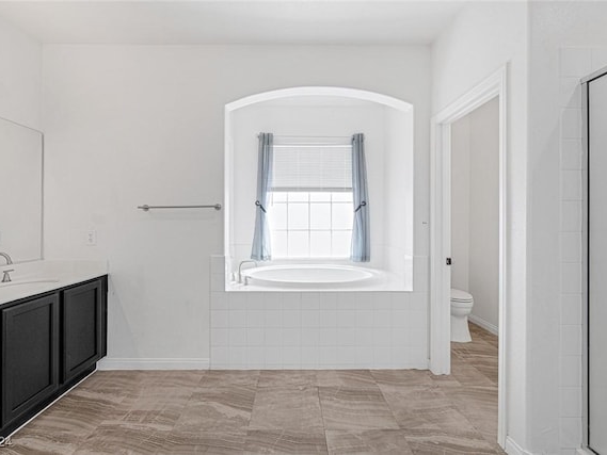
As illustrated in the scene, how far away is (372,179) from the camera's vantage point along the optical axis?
16.4 feet

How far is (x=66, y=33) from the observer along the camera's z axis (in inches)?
130

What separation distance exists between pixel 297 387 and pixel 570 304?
1802 millimetres

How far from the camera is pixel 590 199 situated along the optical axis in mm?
2098

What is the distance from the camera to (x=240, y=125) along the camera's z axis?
4.95m

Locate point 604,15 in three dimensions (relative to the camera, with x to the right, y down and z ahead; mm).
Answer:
(1391, -983, 2160)

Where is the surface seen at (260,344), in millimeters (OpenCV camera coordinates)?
(-329, 903, 3533)

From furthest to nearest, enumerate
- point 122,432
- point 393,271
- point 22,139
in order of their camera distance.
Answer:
point 393,271
point 22,139
point 122,432

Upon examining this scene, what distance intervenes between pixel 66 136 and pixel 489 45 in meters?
3.02

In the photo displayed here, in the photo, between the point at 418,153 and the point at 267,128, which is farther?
the point at 267,128

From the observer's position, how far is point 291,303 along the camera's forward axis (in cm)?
354

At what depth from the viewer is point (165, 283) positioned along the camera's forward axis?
11.6 ft

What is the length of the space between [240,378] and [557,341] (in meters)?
2.10

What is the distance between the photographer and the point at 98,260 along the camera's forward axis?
3.52 meters

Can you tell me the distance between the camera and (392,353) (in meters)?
3.57

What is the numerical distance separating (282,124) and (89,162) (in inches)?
84.2

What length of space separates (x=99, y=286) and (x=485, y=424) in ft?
8.96

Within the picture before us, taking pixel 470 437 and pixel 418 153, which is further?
pixel 418 153

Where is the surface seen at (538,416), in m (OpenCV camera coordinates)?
(1.08, 0.87, 2.13)

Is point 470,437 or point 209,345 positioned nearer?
point 470,437

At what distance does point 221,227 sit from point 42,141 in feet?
5.00

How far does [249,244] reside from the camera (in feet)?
16.2

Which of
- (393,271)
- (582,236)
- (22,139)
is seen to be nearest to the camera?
(582,236)
